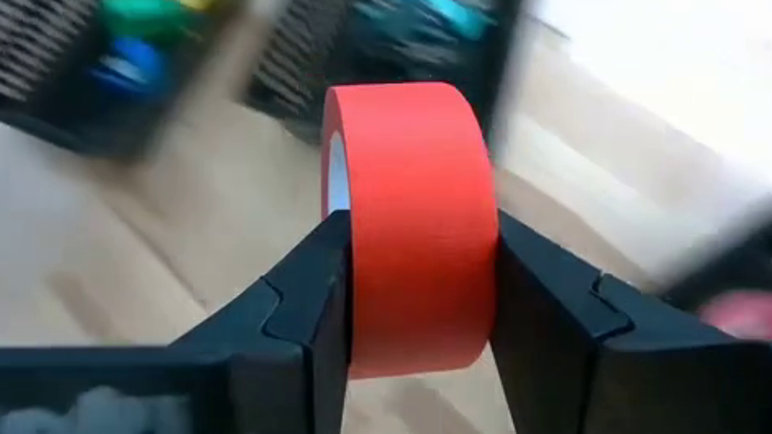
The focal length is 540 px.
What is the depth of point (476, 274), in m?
0.088
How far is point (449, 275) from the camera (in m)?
0.087
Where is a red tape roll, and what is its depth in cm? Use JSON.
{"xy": [407, 174], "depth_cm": 8.8}
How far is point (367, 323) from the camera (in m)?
0.086
